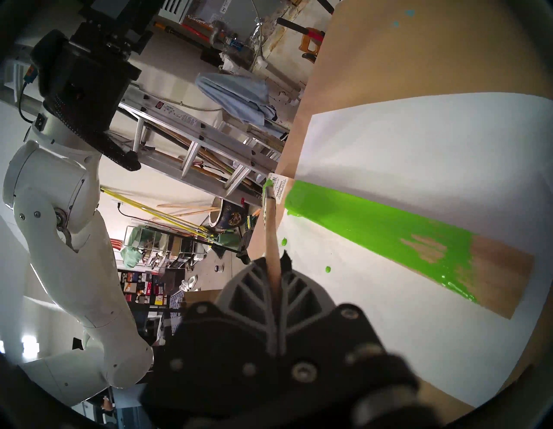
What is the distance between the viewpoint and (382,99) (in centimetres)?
20.2

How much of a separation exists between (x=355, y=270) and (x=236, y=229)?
204.8cm

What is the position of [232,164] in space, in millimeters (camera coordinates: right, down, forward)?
(-319, -344, 1600)

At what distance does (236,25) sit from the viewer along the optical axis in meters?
1.085

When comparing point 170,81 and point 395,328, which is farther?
point 170,81

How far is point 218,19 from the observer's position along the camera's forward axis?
40.64 inches

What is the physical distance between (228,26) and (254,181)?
3.382 feet

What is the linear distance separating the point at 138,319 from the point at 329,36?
2434 millimetres

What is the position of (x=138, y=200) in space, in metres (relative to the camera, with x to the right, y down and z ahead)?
(-1.465, -0.093, 2.145)

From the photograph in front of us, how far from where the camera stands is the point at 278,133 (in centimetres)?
121.6

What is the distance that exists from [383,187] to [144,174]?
7.056ft

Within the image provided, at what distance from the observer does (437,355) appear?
11.7 cm

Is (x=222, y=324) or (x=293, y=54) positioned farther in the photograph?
(x=293, y=54)

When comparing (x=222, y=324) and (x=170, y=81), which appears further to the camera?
(x=170, y=81)

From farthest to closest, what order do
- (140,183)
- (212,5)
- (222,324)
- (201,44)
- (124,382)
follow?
1. (140,183)
2. (201,44)
3. (212,5)
4. (124,382)
5. (222,324)

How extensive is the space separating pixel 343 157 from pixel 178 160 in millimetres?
1505

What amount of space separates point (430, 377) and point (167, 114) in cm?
122.2

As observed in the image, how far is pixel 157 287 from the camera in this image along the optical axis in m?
4.370

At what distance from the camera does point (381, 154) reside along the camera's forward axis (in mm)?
193

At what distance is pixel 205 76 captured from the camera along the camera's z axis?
90.3cm

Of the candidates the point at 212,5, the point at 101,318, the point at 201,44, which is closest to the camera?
the point at 101,318

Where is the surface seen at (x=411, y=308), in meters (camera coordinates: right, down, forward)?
(0.103, 0.075, 0.143)

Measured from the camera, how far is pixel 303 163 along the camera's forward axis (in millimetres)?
284
